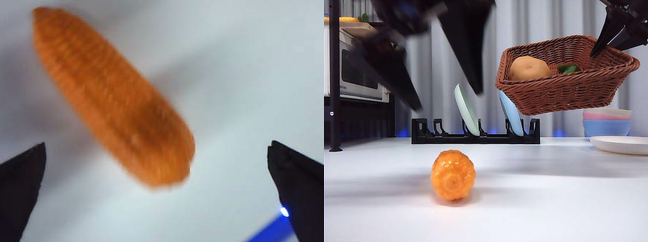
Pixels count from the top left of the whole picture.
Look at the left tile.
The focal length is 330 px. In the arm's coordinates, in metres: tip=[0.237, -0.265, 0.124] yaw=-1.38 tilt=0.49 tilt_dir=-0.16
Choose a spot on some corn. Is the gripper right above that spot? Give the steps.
Corn: pixel (114, 97)
Spot straight below the gripper: (142, 144)
Error right in the picture ≈ -0.015 m
Error up in the picture ≈ 0.025 m
Picture right, in the arm's axes = (cos(yaw), sin(yaw)) = (cos(-1.38), sin(-1.38)) = (0.190, -0.982)
Picture up, in the arm's axes = (-sin(yaw), cos(yaw)) = (0.982, 0.190)
Move = error right × picture right + error up × picture up = -0.015 × (0.190, -0.982) + 0.025 × (0.982, 0.190) = (0.022, 0.019) m
Target = tip + move = (0.237, -0.265) + (0.022, 0.019) = (0.259, -0.246) m
Distance to move = √(0.022² + 0.019²) = 0.029 m
Lined up (within 0.02 m)? 0.029 ≥ 0.02, so no
